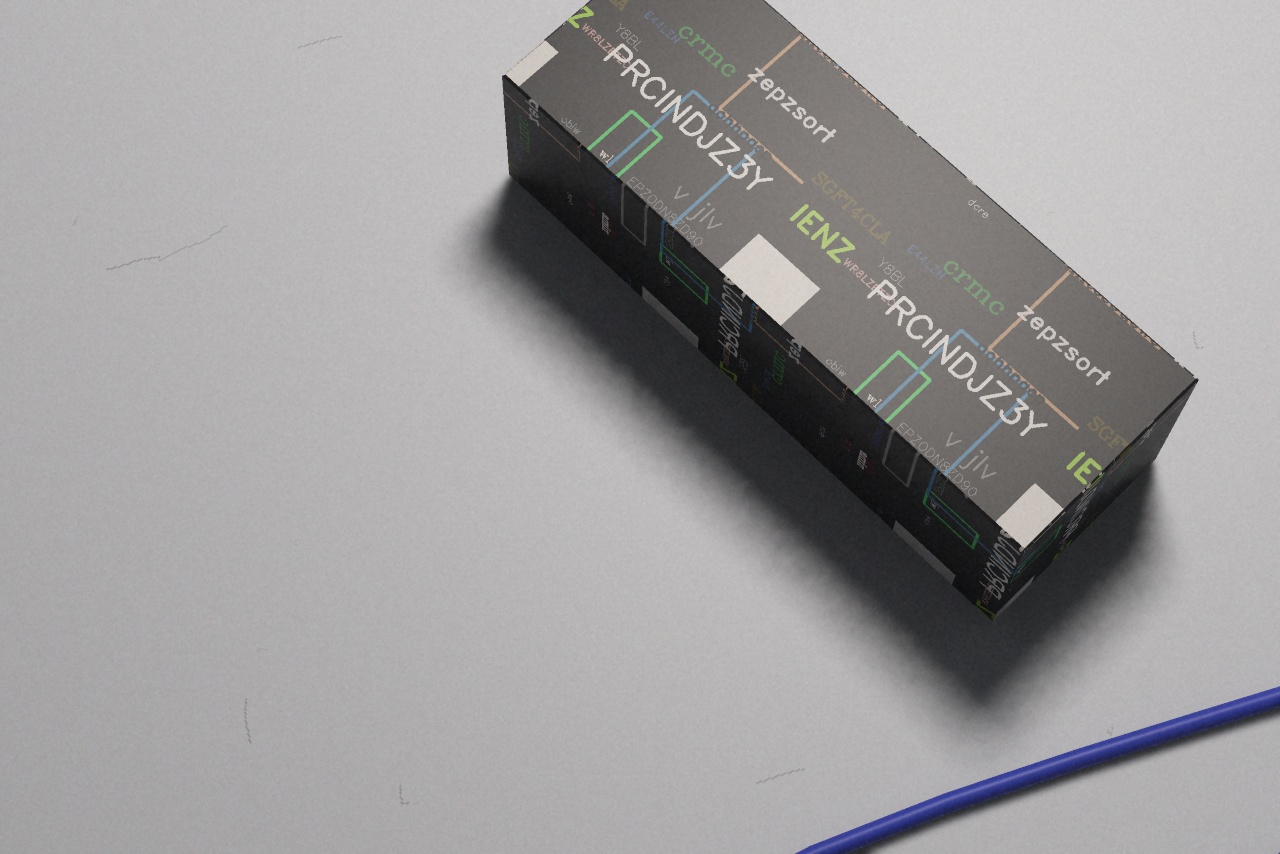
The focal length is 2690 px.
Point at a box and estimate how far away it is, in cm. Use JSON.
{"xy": [844, 279], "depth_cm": 75.7}
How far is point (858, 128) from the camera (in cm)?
77.5
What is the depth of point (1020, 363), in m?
0.749
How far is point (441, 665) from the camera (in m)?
0.783
